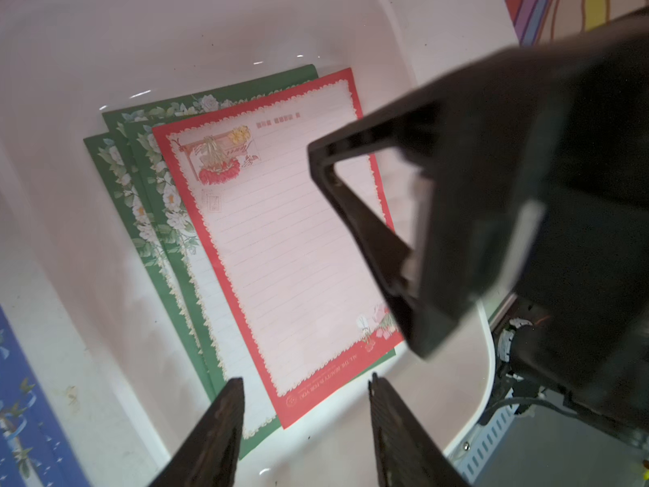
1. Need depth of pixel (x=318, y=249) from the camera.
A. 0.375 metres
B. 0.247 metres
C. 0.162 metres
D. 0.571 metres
B
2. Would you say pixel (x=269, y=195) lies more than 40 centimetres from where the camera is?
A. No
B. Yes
A
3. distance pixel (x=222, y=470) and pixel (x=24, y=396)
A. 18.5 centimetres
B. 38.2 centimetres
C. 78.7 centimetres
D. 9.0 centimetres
A
